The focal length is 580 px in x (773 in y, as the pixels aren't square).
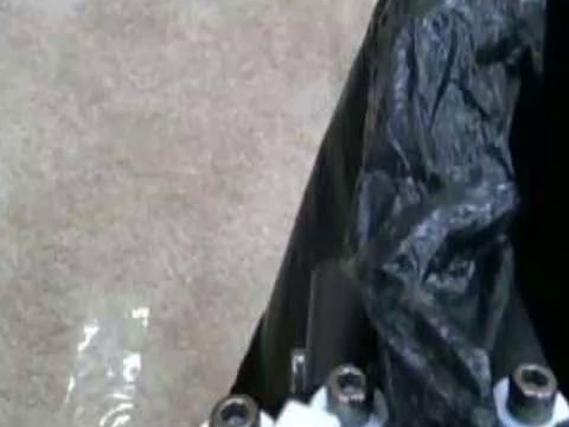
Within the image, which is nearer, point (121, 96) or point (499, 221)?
point (499, 221)

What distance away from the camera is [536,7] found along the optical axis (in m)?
0.13

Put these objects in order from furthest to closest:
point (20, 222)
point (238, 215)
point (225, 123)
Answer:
point (225, 123) → point (238, 215) → point (20, 222)

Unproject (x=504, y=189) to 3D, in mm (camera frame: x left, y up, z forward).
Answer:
(-42, 3, 106)

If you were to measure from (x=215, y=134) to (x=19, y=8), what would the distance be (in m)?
0.19

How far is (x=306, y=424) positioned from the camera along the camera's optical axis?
86mm

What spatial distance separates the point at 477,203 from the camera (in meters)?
0.10

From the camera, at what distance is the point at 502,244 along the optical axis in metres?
0.10

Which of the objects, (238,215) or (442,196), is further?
(238,215)

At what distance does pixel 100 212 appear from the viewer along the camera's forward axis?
0.47 meters

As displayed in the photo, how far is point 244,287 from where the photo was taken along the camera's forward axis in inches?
18.79

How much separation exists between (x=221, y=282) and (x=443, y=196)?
378 mm

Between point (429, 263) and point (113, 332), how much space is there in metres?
0.36

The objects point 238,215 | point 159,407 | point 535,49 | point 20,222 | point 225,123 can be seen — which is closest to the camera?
point 535,49

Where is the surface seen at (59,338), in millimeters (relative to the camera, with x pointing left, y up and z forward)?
(151, -65, 411)

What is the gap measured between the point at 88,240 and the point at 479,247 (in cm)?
39.8

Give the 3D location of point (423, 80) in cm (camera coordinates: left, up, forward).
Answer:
(-2.8, 2.0, 11.6)

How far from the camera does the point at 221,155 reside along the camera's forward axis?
543mm

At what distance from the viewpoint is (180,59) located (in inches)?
23.23

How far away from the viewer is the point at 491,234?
0.338 feet

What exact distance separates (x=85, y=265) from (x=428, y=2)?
1.224ft

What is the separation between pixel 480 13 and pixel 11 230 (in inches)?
15.78

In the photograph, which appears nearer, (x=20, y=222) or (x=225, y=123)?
(x=20, y=222)
